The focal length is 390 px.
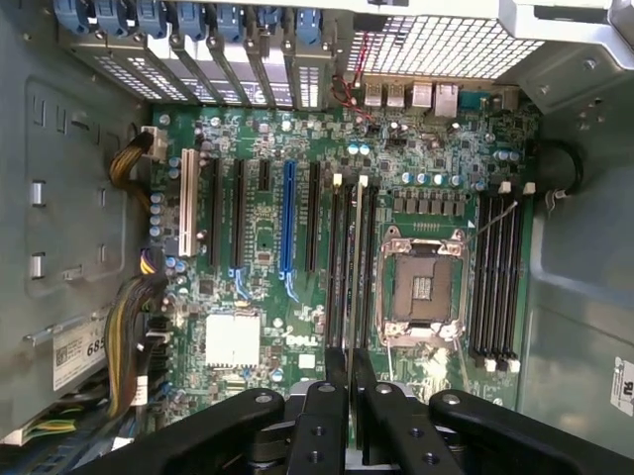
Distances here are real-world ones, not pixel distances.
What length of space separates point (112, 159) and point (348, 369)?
0.232 meters

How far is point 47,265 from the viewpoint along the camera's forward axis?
21.2 centimetres

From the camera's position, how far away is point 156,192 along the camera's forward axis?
1.059 ft

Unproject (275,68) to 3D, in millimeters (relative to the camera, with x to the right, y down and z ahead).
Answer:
(-25, -105, 236)

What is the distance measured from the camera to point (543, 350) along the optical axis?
309 mm

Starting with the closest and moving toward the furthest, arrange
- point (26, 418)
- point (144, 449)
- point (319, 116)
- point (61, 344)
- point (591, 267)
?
1. point (144, 449)
2. point (26, 418)
3. point (61, 344)
4. point (591, 267)
5. point (319, 116)

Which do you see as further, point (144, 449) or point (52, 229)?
point (52, 229)

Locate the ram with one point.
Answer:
(354,256)

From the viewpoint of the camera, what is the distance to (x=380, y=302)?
1.079 feet

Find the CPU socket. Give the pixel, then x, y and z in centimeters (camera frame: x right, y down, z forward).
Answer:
[421,287], at (8.9, 3.8, 32.9)

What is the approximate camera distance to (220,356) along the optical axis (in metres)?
0.329

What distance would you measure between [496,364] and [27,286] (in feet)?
1.095

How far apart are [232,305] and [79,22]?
0.716 ft

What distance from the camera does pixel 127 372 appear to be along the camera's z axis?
9.99 inches

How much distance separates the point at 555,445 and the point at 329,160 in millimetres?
270

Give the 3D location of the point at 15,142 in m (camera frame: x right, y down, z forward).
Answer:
(-0.144, -0.048, 0.185)

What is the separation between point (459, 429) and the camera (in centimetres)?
9.5

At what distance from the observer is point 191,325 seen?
33.0 cm

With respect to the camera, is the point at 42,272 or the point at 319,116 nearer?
the point at 42,272
